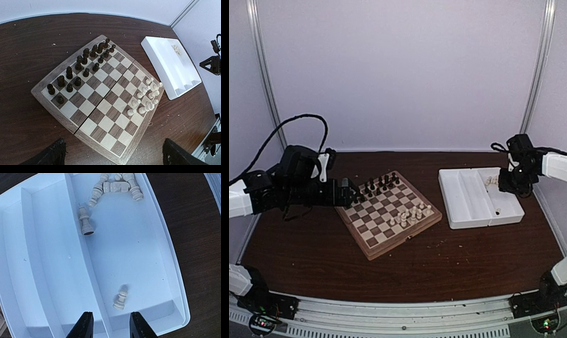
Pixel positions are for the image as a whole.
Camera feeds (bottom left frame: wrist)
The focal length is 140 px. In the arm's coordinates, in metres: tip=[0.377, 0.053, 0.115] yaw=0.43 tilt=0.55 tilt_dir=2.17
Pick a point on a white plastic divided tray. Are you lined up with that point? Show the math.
White plastic divided tray: pixel (140, 249)
Going straight down, the gripper lands at: (118, 292)
Gap right in the image ≈ 0.032 m
Gap up in the image ≈ 0.059 m
Image right, in the arm's axes = (cos(yaw), sin(yaw)) = (cos(0.43), sin(0.43)) = (0.909, 0.417)
Image up, in the arm's axes = (-sin(yaw), cos(yaw)) = (-0.417, 0.909)
Move = gap right × image right + gap up × image up = 0.032 × (0.909, 0.417) + 0.059 × (-0.417, 0.909) = (0.004, 0.067) m
Target = tip + move = (0.377, 0.053) + (0.004, 0.067) = (0.381, 0.120) m
Distance to move = √(0.004² + 0.067²) = 0.067 m
Lined up (within 0.02 m)? 0.067 ≥ 0.02, so no
